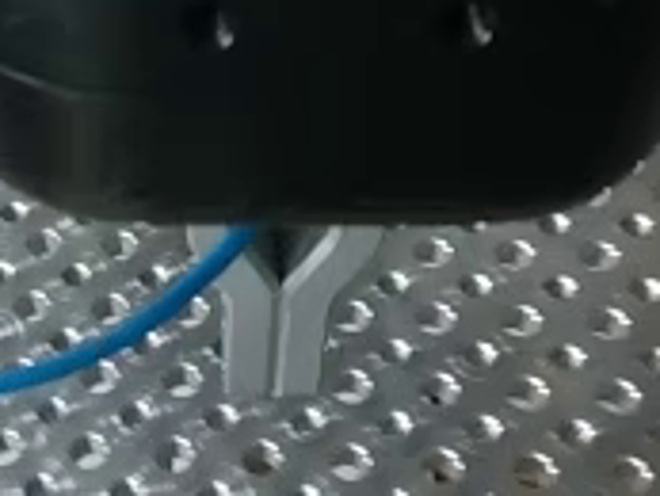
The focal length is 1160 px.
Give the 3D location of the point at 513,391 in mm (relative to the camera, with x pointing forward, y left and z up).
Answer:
(275, -42, -33)

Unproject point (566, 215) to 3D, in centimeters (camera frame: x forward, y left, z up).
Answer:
(30.4, -5.9, 0.8)

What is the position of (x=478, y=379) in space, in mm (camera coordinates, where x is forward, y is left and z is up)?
(275, -34, -31)

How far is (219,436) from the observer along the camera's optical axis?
0.862 ft

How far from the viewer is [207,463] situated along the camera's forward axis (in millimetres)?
259

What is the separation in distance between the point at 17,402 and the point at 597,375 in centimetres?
13.5

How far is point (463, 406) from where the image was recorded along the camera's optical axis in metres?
0.270

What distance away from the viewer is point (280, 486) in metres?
0.256

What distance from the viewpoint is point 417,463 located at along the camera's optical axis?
26.1 cm

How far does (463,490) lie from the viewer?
0.258 m

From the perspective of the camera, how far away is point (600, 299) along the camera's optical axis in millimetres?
289

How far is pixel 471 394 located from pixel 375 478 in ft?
0.102

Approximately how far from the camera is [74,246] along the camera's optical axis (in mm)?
294

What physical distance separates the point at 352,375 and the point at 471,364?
0.028 m

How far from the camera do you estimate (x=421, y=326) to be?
287mm

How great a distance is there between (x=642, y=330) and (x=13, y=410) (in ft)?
0.490
